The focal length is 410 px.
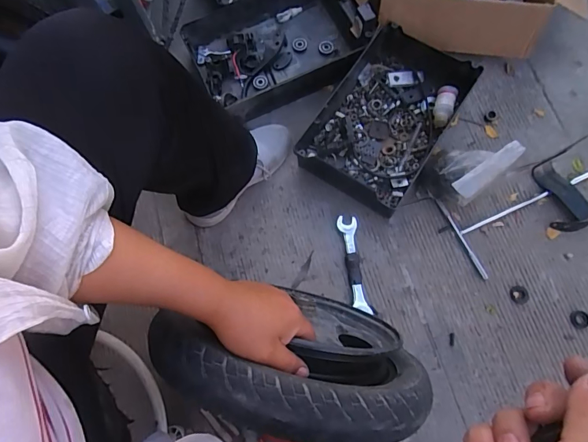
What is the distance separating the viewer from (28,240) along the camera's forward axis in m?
0.27

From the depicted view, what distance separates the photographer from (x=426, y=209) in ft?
2.51

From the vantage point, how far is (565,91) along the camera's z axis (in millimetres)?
836

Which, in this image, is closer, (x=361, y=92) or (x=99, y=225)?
(x=99, y=225)

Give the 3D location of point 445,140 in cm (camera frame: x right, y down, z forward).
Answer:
(29.8, -15.7, 79.6)

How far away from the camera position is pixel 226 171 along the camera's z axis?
66.2 cm

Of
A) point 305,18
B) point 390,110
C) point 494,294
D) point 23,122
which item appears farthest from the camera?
point 305,18

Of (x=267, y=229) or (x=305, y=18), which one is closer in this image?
(x=267, y=229)

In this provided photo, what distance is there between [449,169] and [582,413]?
1.862ft

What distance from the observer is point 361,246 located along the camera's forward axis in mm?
746

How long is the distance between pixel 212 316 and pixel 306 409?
11.6 cm

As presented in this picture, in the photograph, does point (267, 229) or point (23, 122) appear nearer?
point (23, 122)

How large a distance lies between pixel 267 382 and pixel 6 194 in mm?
251

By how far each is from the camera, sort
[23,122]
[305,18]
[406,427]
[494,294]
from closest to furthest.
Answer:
1. [23,122]
2. [406,427]
3. [494,294]
4. [305,18]

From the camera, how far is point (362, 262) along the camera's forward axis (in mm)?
738

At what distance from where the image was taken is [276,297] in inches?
15.63

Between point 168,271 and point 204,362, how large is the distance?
0.10m

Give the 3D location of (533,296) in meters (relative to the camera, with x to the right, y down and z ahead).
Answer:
(0.422, 0.133, 0.714)

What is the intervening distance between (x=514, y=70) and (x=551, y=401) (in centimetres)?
81.7

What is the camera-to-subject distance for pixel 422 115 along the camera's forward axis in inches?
31.90

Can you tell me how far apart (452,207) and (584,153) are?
28.8cm

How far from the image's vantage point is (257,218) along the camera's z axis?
76.9 cm

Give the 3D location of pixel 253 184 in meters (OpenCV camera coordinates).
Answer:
(-0.077, -0.070, 0.771)
